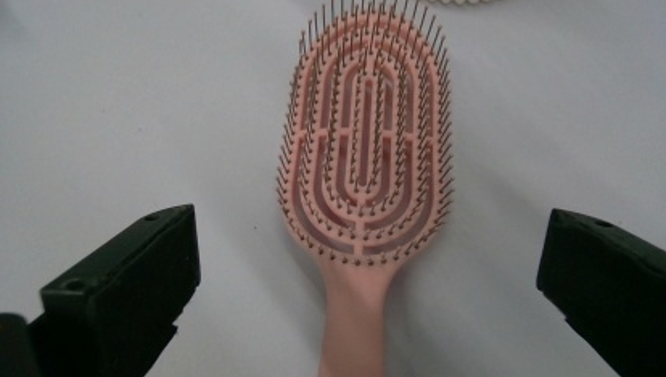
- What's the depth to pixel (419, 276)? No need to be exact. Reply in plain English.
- Pixel (419, 276) lies at roughly 15 cm from the camera.
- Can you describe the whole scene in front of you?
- A pink plastic hairbrush with an oval, slotted head lies bristles-up on a white surface, its handle running off the bottom of the view. My two dark gripper fingers are on either side of it. A small part of a pale, bumpy-edged object shows at the top edge.
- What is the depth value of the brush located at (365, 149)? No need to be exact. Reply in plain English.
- As far as I can tell, the brush located at (365, 149) is 16 cm from the camera.
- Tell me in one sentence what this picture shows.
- The picture shows a pink hairbrush lying bristles-up on a white surface between two black gripper fingers.
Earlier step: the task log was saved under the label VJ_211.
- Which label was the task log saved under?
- VJ_211
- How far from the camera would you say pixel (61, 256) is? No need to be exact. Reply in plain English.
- Measured from the camera, pixel (61, 256) is 16 cm away.
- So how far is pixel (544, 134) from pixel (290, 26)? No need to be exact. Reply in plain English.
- The 3D distance between pixel (544, 134) and pixel (290, 26) comes to 14 cm.
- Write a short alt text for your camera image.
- A pink hairbrush on a white surface between a robot's open gripper fingers.
